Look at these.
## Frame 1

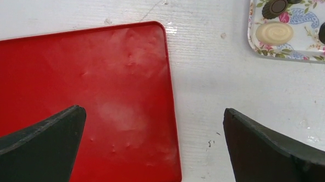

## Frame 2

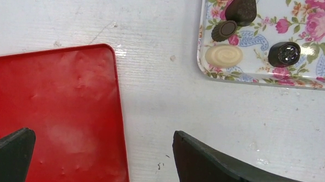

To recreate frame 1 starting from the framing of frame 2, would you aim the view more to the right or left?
left
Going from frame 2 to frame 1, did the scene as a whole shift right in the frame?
yes
